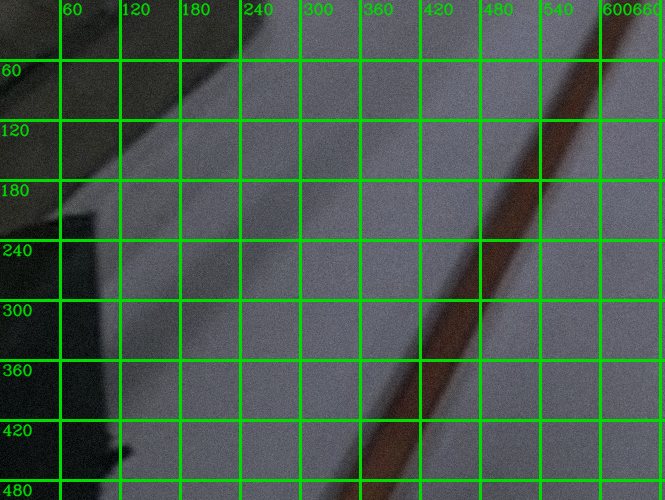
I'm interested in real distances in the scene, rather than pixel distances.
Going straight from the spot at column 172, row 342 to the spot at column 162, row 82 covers 44 mm.
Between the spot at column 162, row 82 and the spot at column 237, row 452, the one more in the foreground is the spot at column 237, row 452.
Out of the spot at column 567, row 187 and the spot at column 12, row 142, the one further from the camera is the spot at column 567, row 187.
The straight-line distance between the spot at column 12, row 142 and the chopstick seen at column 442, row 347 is 69 mm.
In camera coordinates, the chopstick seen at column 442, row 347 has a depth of 163 mm.
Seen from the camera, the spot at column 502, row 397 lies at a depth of 161 mm.
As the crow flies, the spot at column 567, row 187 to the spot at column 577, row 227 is 8 mm.
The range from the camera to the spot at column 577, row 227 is 179 mm.
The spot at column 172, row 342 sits 163 mm from the camera.
